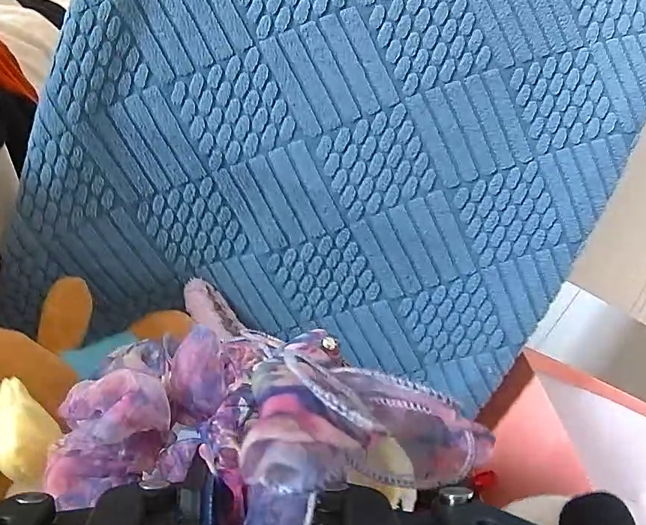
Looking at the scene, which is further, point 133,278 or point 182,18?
point 133,278

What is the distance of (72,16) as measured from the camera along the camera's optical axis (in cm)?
29.2

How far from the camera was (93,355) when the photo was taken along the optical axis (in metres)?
0.308

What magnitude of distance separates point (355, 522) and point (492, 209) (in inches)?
12.10

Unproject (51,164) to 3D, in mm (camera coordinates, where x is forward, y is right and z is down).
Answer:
(324, -166, -65)

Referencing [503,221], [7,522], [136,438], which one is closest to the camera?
[7,522]

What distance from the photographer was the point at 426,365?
1.331ft

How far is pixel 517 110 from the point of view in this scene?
340 millimetres

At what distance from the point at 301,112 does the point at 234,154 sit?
0.157ft

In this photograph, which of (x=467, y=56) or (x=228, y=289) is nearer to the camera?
(x=467, y=56)

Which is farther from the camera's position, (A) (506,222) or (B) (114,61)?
(A) (506,222)

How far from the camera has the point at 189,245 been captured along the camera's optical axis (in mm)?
372

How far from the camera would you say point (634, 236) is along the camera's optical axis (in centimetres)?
45.8

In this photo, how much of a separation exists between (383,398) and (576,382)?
0.415 metres

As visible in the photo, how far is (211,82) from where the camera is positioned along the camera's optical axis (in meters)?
0.324

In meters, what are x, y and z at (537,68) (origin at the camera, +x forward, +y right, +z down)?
(0.328, 0.137, -0.124)

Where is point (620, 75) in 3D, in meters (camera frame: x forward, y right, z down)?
(0.323, 0.196, -0.126)

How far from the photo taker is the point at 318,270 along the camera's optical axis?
1.246ft

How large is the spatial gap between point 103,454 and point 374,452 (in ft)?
0.202

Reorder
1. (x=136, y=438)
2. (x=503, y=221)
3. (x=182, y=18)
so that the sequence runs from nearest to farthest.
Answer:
(x=136, y=438) < (x=182, y=18) < (x=503, y=221)

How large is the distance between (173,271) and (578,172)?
0.279m

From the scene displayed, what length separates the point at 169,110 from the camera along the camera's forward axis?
1.074ft

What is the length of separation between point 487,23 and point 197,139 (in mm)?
192
